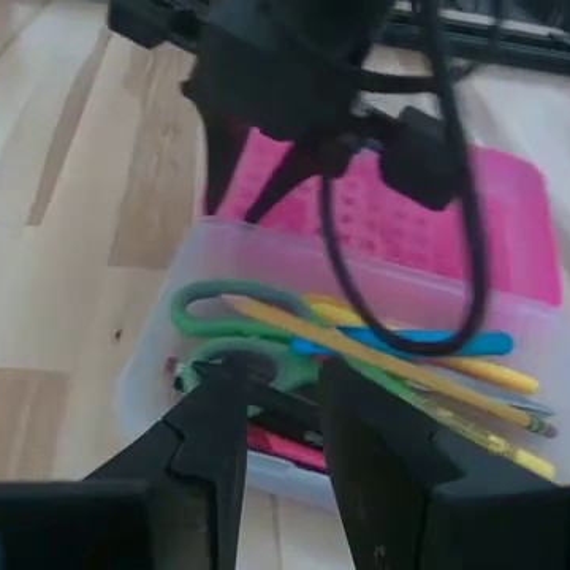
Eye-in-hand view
Prompt: From fingertips to the yellow pencil at (326, 338), what's the distance?
Response: 13.6 cm

